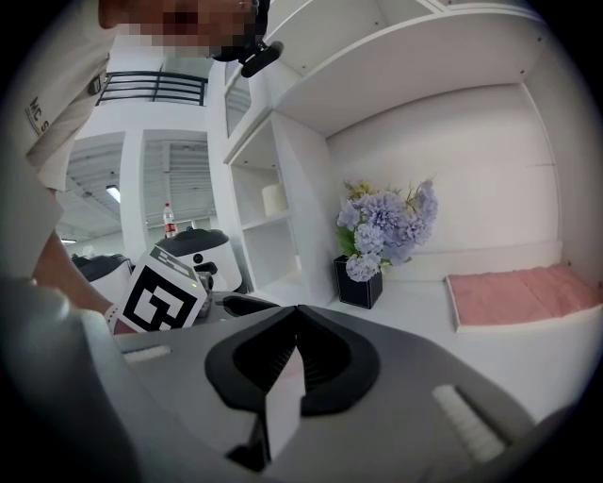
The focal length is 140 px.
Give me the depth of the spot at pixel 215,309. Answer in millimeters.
It's 142 millimeters away.
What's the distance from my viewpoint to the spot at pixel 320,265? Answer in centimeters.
Looks like 34.9 centimeters.
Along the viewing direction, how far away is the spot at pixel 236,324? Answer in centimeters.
I'd say 7.3 centimeters.
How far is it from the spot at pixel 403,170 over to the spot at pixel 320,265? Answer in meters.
Estimated: 0.359 meters.
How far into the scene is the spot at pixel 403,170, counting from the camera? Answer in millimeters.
Somewhere near 332 millimeters.
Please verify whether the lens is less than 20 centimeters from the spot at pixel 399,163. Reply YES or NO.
NO.
